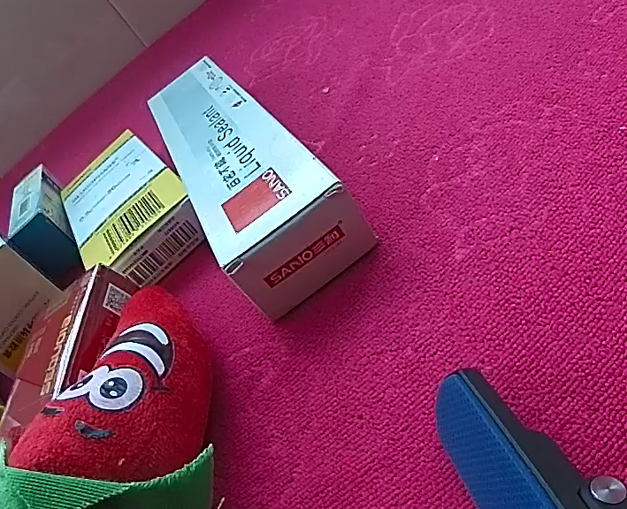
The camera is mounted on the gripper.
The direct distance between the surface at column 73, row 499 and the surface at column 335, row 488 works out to 6.1 cm.
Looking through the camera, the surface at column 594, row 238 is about 12.9 cm away.
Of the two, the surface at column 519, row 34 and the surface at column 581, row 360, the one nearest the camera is the surface at column 581, row 360.
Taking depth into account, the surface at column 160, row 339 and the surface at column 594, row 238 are 12.0 cm apart.
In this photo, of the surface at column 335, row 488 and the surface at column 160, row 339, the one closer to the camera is the surface at column 335, row 488.
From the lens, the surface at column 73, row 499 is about 9.5 cm away.
